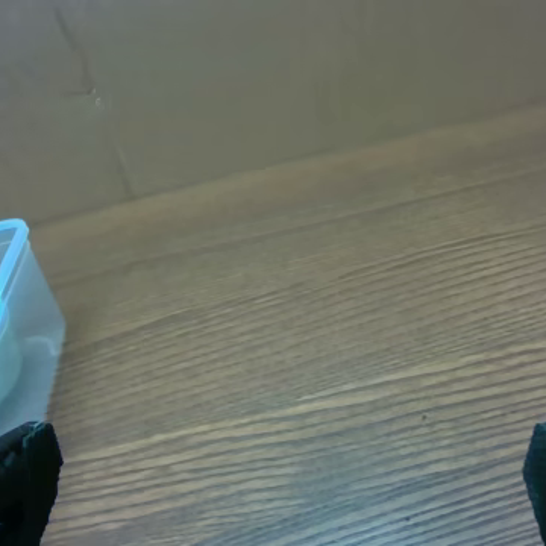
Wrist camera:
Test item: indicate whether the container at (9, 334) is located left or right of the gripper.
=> left
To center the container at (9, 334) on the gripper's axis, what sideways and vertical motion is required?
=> Left: 17.7 cm / down: 9.5 cm.
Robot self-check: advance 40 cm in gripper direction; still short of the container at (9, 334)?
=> No.
